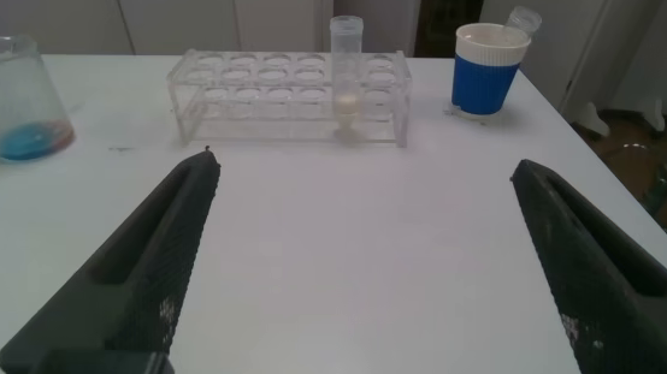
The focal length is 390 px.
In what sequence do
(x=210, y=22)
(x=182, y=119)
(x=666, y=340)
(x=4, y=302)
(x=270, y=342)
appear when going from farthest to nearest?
(x=210, y=22)
(x=182, y=119)
(x=4, y=302)
(x=270, y=342)
(x=666, y=340)

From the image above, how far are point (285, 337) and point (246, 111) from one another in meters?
0.256

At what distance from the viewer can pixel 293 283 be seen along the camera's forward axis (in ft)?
0.922

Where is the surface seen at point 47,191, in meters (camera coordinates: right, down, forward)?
(-0.264, 0.004, 0.356)

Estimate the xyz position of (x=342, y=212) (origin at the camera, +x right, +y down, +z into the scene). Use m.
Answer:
(0.008, 0.022, 0.336)

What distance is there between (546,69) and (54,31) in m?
1.745

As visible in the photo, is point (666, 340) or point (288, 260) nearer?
point (666, 340)

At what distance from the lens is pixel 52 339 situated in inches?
2.59

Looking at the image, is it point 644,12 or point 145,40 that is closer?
point 145,40

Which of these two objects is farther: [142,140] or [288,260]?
[142,140]

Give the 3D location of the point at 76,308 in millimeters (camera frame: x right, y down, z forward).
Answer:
(-47, 22, 71)

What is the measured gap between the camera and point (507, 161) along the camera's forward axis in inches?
15.51

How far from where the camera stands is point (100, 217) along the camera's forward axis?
1.089 feet

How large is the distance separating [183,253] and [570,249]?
3.78 inches

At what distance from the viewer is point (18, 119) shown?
36.4 centimetres

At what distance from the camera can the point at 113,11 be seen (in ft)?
4.283

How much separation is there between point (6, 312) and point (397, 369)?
26.3 cm

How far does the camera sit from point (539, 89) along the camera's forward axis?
1.563 metres

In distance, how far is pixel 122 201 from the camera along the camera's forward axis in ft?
1.137

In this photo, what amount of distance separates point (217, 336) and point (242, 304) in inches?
1.03

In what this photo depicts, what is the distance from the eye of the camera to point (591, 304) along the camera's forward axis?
8.6 cm

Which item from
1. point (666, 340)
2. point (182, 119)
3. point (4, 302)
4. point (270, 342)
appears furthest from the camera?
point (182, 119)
